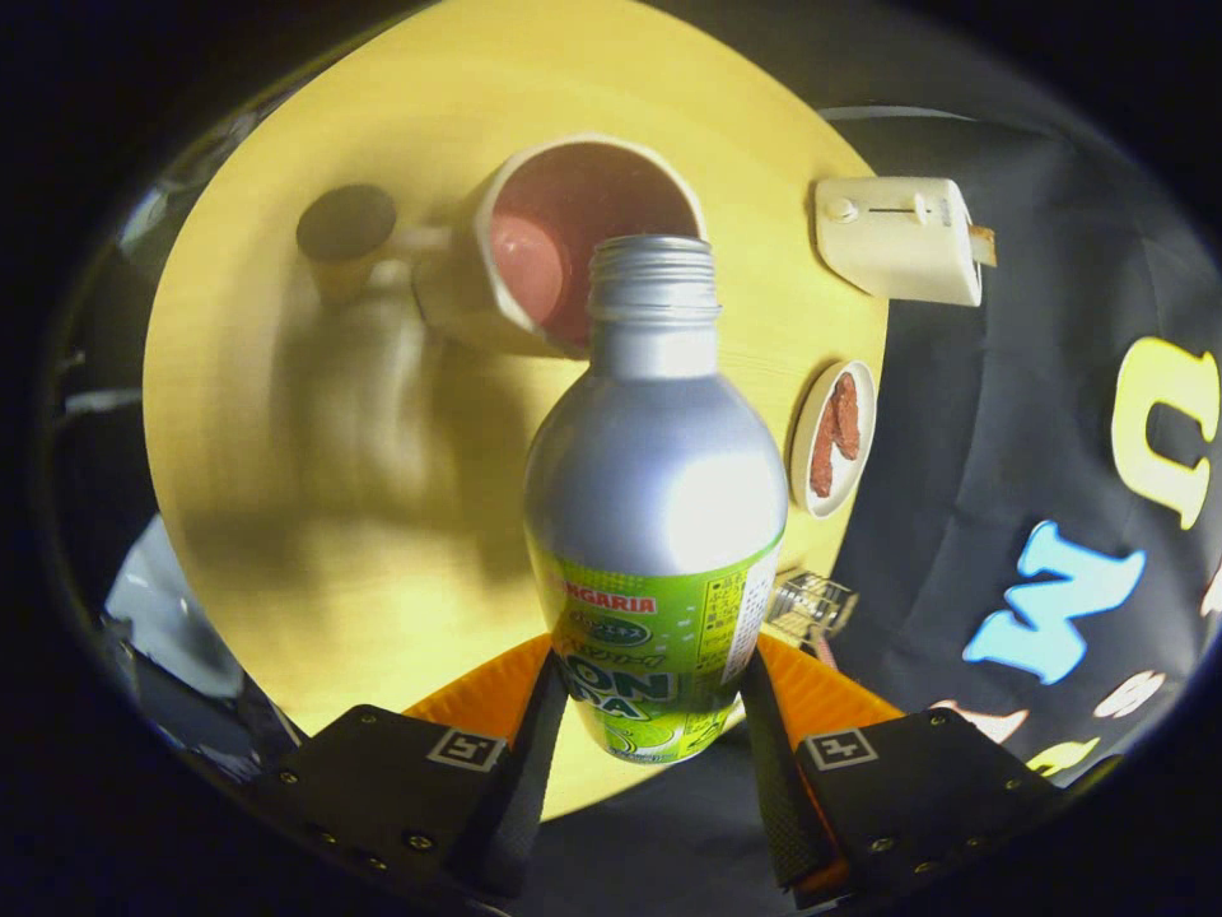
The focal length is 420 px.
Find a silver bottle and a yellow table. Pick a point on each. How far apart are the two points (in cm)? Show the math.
Silver bottle: at (656, 484), depth ≈ 7.5 cm
Yellow table: at (340, 510), depth ≈ 18.0 cm
Difference in the image plane ≈ 17.5 cm
Depth difference = 18.0 - 7.5 = 10.5 cm
Straight-line distance = √(difference in the image plane² + depth difference²) = √(17.5² + 10.5²) = 20.4 cm
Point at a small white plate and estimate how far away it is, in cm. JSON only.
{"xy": [834, 436], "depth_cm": 47.1}
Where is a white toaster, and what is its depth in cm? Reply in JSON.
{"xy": [898, 238], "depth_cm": 28.4}
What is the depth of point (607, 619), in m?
0.086
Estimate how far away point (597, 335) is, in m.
0.082
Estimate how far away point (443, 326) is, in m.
0.180
